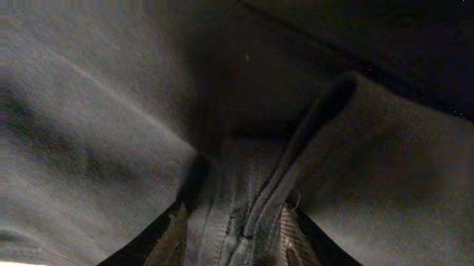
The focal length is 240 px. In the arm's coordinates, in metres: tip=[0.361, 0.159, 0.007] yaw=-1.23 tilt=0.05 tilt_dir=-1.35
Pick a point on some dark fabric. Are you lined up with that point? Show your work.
Dark fabric: pixel (244, 215)
Where the gripper would land: (234, 218)
Error right in the picture ~ 0.004 m
Error up in the picture ~ 0.002 m
Picture right, in the arm's axes = (cos(yaw), sin(yaw)) = (cos(-1.23), sin(-1.23)) = (0.334, -0.942)
Picture up, in the arm's axes = (-sin(yaw), cos(yaw)) = (0.942, 0.334)
Move = error right * picture right + error up * picture up = 0.004 * (0.334, -0.942) + 0.002 * (0.942, 0.334) = (0.003, -0.003) m
New position = tip + move = (0.361, 0.159) + (0.003, -0.003) = (0.364, 0.156) m
Distance to move = sqrt(0.003**2 + (-0.003)**2) = 0.004 m
Lined up (within 0.02 m)? 0.004 < 0.02, so yes
